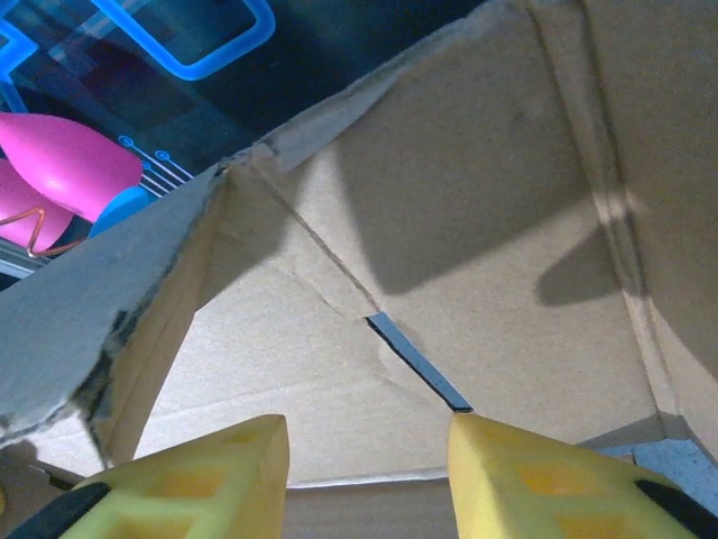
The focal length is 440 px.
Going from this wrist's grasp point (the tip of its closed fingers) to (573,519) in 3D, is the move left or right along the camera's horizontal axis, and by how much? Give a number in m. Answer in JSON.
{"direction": "right", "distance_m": 0.027}

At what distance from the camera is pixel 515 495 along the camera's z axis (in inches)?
2.38

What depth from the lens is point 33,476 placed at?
0.251m

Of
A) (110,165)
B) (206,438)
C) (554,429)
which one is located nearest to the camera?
(206,438)

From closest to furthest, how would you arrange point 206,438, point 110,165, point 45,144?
point 206,438 < point 45,144 < point 110,165

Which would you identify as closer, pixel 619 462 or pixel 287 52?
pixel 619 462

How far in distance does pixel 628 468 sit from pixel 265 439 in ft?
0.195

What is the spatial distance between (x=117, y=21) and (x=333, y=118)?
1.445 feet

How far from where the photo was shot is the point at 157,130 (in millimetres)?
516

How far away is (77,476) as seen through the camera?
25.1 centimetres

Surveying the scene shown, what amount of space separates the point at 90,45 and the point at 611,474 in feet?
1.722

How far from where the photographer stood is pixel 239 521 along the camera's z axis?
62 millimetres

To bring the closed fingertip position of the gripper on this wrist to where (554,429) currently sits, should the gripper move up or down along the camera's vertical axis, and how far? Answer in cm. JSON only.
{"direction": "down", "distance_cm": 1.9}

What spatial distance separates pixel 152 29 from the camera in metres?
0.404

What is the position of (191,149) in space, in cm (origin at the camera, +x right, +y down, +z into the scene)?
(-21.1, -15.5, 54.5)

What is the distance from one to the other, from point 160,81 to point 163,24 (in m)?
0.068

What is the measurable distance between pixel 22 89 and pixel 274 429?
559 mm

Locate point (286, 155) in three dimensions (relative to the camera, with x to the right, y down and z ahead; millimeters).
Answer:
(-13, -21, 79)

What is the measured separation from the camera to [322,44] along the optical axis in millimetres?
417

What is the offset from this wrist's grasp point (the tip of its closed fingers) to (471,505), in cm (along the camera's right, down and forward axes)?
(1.8, 0.6, -1.7)

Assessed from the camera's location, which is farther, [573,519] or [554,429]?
[554,429]

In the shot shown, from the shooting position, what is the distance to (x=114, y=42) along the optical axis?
0.414 metres

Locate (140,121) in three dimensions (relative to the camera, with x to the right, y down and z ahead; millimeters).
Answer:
(-254, -176, 504)

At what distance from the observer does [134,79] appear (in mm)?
451

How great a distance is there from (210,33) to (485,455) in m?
0.451

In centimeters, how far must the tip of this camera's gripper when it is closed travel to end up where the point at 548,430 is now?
8.8

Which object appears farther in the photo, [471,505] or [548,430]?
[548,430]
